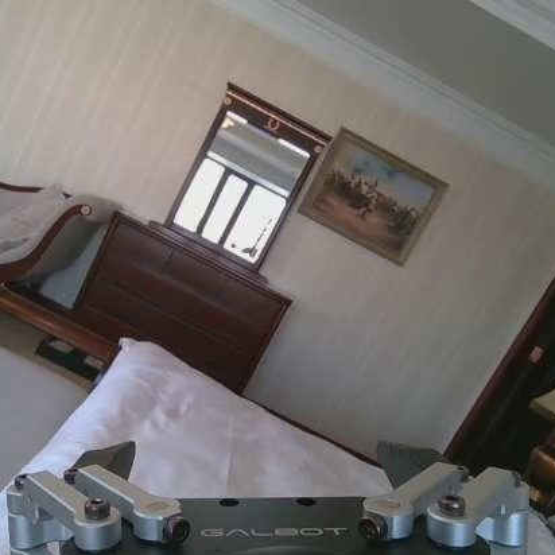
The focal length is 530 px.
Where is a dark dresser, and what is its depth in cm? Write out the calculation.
Position in the image: (159, 288)
Edge pixels: (94, 261), (265, 347)
Apparent size = √((265 - 94)² + (347 - 261)²) = 191 px
Physical size ≈ 112.1 cm
Depth = focal length × physical size / apparent size = 530 × 112.1 / 191 = 311.1 cm
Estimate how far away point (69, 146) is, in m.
3.421
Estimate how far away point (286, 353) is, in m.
3.656
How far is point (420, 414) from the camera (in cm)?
371.7
